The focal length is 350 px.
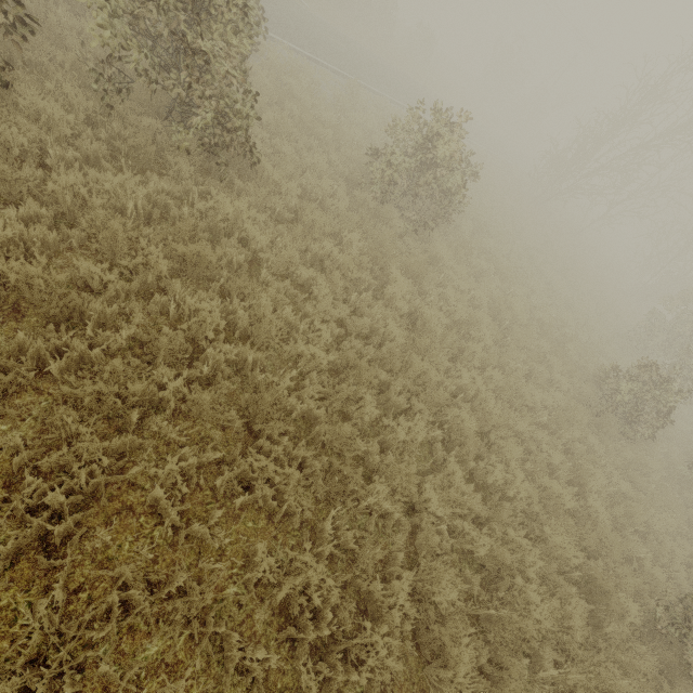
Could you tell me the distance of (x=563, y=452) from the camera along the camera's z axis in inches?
327

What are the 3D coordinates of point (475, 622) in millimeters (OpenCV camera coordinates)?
(1717, 3657, 4598)

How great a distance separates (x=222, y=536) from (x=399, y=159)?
8.73 metres

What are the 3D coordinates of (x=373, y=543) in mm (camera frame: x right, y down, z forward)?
(339, 2515, 4434)

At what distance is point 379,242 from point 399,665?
7.49 metres

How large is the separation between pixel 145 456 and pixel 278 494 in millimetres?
1481

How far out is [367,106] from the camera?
1438 centimetres

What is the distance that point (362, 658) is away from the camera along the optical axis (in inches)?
144

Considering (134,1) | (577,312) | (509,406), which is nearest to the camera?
(134,1)

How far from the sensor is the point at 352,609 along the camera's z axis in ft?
12.2

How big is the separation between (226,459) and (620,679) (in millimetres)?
6095

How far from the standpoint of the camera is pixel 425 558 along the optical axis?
471 cm

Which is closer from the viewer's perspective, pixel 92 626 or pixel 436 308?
pixel 92 626

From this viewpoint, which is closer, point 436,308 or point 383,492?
point 383,492

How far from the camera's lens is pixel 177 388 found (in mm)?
3777

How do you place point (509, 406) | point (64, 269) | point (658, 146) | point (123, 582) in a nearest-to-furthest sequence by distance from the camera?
1. point (123, 582)
2. point (64, 269)
3. point (509, 406)
4. point (658, 146)

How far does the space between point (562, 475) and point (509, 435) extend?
159 cm

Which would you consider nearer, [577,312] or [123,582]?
[123,582]

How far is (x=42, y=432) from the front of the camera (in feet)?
10.7

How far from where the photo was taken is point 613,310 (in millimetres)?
18656
